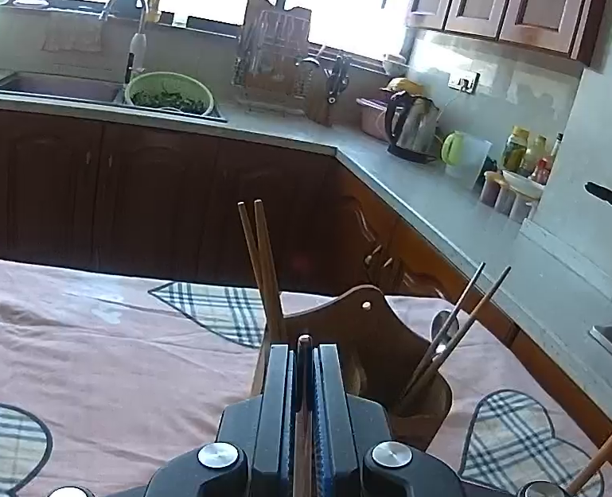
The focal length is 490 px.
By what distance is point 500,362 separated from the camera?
0.649 meters

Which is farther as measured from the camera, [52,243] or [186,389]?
[52,243]

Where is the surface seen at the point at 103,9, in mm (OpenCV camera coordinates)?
(-833, -986, 1790)

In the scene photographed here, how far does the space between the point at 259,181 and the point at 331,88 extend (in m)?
0.691

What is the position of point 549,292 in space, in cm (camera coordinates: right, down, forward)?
(50.0, 9.2, 94.8)

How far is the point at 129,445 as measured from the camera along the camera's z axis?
40.7 cm

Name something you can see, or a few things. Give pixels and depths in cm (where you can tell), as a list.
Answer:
- sink [57, 85]
- wooden utensil holder [380, 351]: 41.8 cm

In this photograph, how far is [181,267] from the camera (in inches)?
66.23

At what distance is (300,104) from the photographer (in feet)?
6.846

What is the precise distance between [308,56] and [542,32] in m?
1.079

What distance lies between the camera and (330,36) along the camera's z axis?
2.204 metres

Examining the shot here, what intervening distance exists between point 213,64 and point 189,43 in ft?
0.457

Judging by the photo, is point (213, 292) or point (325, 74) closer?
point (213, 292)

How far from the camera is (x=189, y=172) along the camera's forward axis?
153.9cm

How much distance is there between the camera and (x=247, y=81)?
2.009 meters

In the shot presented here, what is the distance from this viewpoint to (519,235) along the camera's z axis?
1.271 metres

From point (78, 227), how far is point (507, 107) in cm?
152.8

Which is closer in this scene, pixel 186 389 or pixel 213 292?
pixel 186 389
